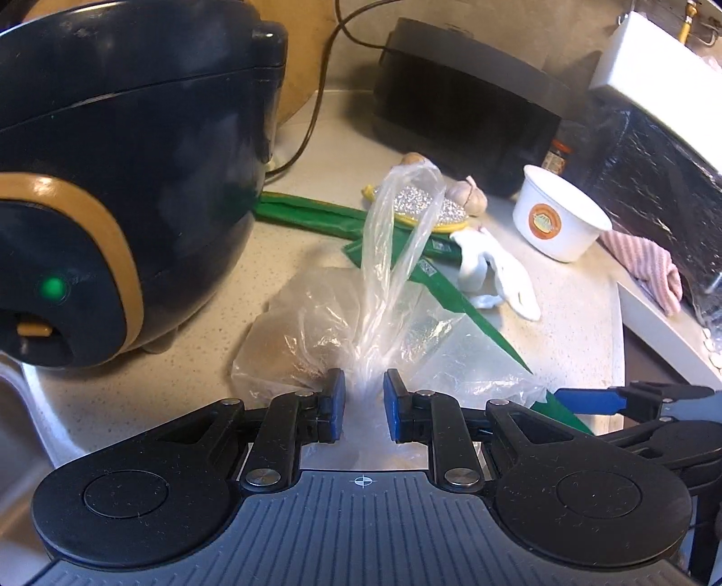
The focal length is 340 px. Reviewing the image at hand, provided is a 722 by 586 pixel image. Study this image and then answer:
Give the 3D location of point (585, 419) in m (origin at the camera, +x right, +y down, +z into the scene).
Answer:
(0.175, 0.096, 0.212)

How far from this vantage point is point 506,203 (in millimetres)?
476

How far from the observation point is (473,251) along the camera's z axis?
28.9 centimetres

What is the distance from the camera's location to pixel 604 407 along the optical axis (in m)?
0.18

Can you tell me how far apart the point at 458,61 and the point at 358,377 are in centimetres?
45.3

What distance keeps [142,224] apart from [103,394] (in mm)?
119

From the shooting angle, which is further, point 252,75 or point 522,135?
point 522,135

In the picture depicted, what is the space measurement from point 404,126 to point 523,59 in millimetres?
380

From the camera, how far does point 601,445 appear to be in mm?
61

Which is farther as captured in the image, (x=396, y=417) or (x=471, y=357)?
(x=471, y=357)

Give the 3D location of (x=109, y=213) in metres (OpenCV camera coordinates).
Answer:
(-0.075, -0.025, 0.077)

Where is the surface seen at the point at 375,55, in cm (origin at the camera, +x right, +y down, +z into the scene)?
(2.5, -48.7, 55.1)

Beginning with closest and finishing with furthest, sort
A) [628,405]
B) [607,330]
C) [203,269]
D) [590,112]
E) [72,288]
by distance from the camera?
1. [72,288]
2. [203,269]
3. [628,405]
4. [607,330]
5. [590,112]

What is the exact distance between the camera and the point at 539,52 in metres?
0.51

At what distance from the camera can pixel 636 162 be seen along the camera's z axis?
16.34 inches

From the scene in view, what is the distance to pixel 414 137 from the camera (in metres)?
0.47

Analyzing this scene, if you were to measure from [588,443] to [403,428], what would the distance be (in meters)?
0.06

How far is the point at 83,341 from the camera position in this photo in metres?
0.09

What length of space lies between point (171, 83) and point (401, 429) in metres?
0.13

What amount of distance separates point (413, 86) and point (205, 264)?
1.464ft

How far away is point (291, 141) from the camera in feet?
1.45

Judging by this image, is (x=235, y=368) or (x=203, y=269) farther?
(x=235, y=368)

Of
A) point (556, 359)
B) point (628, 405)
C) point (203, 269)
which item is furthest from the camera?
point (556, 359)
